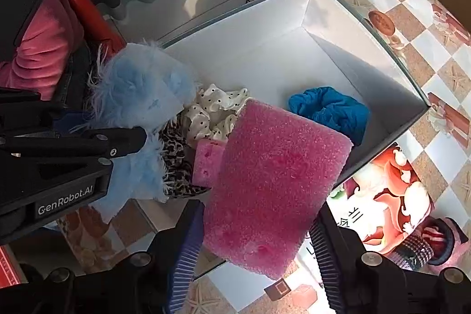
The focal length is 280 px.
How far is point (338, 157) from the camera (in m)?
0.100
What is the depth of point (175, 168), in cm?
28.1
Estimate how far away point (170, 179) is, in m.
0.279
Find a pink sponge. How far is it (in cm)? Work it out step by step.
Position in the image: (278, 181)
Opposite edges: (220, 167), (317, 212)
Size in the image = sqrt((317 - 220)^2 + (212 - 167)^2) = 107 px
Physical size ≈ 4.1 cm
Depth = focal length * physical size / size in the image = 280 * 4.1 / 107 = 10.7 cm
